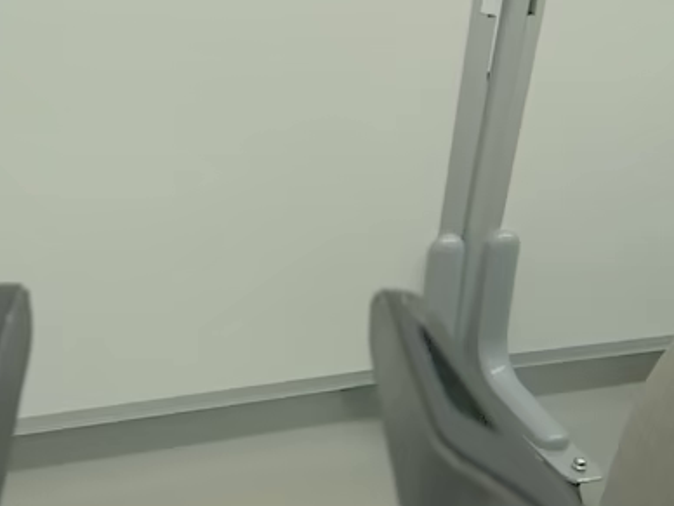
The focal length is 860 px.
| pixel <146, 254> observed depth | 79 centimetres |
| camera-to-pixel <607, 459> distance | 96 centimetres |
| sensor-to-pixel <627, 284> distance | 106 centimetres |
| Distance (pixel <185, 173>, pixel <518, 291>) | 42 centimetres |
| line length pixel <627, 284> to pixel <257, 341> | 45 centimetres |
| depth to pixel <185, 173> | 77 centimetres |
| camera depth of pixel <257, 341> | 88 centimetres |
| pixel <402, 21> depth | 81 centimetres |
